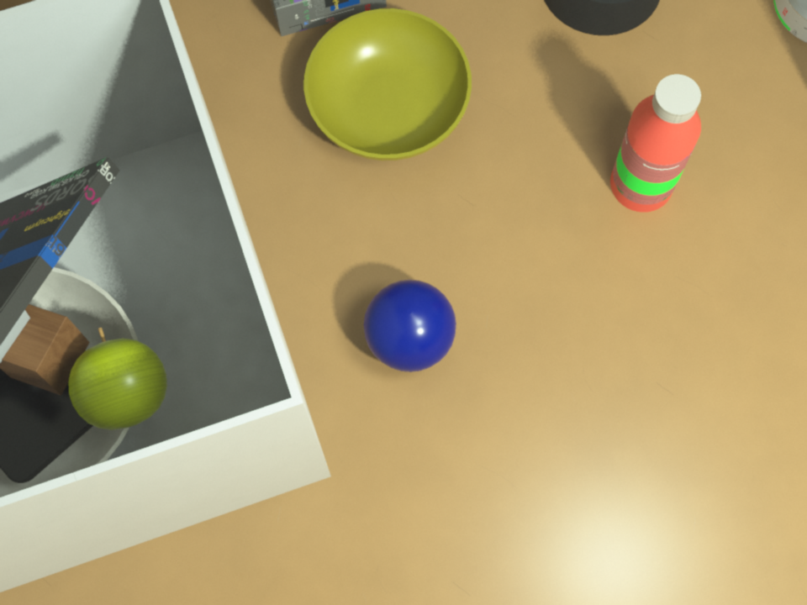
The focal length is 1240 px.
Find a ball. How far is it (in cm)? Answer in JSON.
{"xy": [409, 325], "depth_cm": 86.0}
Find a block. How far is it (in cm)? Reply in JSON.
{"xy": [44, 350], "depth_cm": 81.4}
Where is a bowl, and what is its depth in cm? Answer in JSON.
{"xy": [387, 84], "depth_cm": 98.9}
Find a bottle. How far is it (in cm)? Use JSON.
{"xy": [657, 144], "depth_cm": 85.4}
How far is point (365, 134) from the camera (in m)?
0.975
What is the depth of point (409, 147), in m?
0.963
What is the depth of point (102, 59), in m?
0.843
